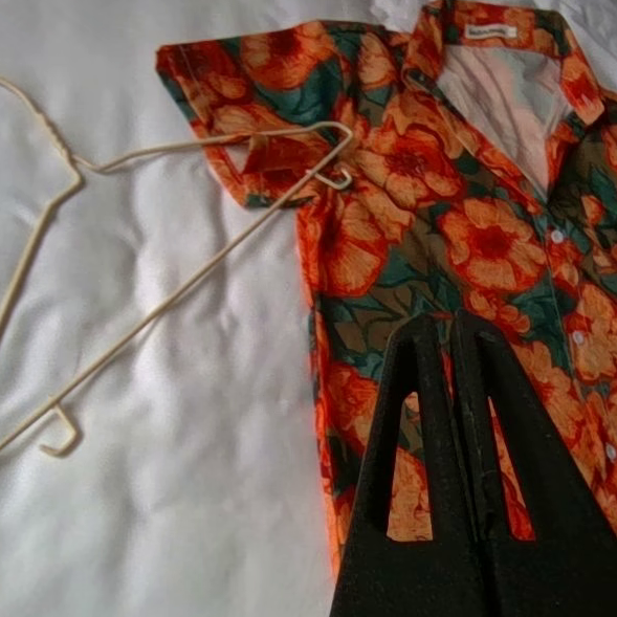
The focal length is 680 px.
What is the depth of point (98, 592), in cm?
37.1
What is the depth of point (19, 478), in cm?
37.7
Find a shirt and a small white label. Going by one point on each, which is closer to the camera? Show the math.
Shirt: pixel (538, 208), depth ~ 63.6 cm
Small white label: pixel (479, 30), depth ~ 74.5 cm
Depths: 63.6 < 74.5
Closer to the camera: shirt
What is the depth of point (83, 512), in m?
0.383
